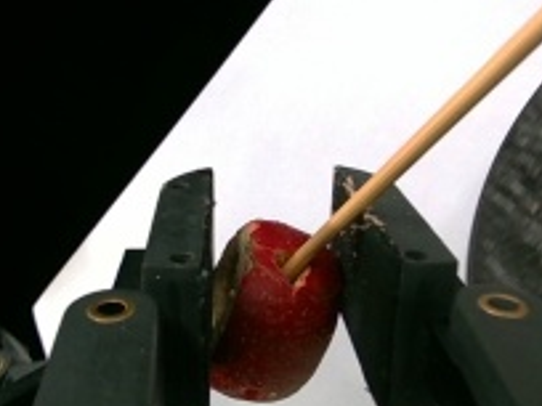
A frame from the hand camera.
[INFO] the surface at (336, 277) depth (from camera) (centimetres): 9.6
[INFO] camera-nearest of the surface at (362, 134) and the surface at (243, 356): surface at (243, 356)
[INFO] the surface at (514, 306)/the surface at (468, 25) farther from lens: surface at (468, 25)
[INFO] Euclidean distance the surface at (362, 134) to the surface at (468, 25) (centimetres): 7.2
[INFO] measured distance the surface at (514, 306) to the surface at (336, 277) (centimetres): 2.9
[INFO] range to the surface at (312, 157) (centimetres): 31.4
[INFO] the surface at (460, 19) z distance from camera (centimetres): 28.8
